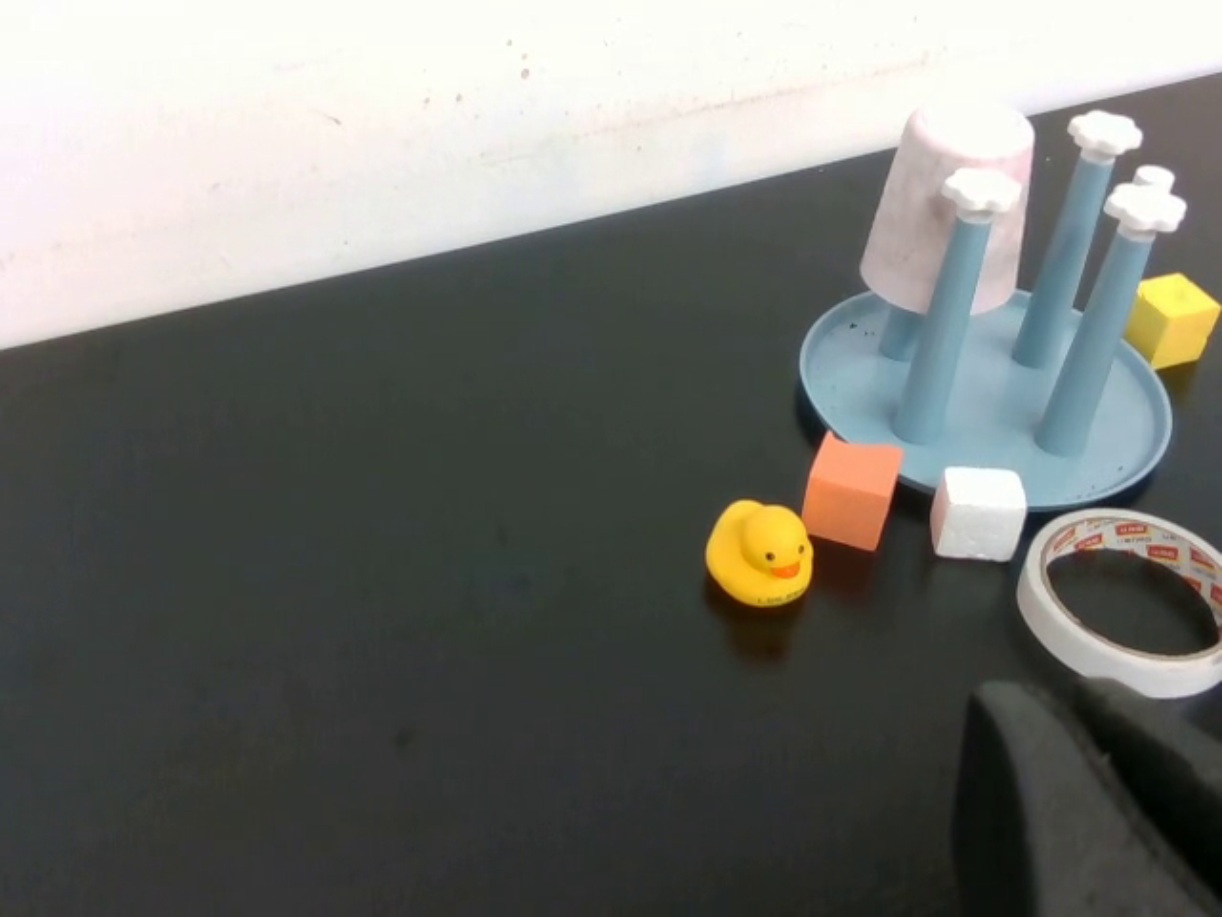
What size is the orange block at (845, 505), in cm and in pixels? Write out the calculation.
True span ≈ 4.5 cm
Edges: (836, 542), (861, 446)
Span in pixels = √((861 - 836)² + (542 - 446)²) = 99 px
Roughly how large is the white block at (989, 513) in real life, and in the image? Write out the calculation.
True span ≈ 3.8 cm
Edges: (933, 509), (1024, 517)
Span in pixels = √((1024 - 933)² + (517 - 509)²) = 91 px
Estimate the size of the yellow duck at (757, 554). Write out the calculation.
True span ≈ 4.5 cm
Edges: (707, 554), (812, 554)
Span in pixels = 812 - 707 = 105 px
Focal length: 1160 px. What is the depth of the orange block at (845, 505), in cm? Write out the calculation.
Distance = focal length × true span / span in pixels = 1160 × 4.5 / 99 = 52.7 cm
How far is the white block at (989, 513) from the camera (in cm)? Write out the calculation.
Distance = focal length × true span / span in pixels = 1160 × 3.8 / 91 = 48.4 cm
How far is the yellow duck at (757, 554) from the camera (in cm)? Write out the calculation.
Distance = focal length × true span / span in pixels = 1160 × 4.5 / 105 = 49.7 cm
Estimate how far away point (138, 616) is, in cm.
48.0
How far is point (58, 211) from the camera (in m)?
0.59
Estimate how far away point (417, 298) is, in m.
0.67
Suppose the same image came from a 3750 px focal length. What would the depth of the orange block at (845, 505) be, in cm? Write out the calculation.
Distance = focal length × true span / span in pixels = 3750 × 4.5 / 99 = 170.5 cm
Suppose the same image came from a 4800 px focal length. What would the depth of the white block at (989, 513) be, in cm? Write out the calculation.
Distance = focal length × true span / span in pixels = 4800 × 3.8 / 91 = 200.4 cm
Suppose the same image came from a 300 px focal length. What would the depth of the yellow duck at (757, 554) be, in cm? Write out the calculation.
Distance = focal length × true span / span in pixels = 300 × 4.5 / 105 = 12.9 cm
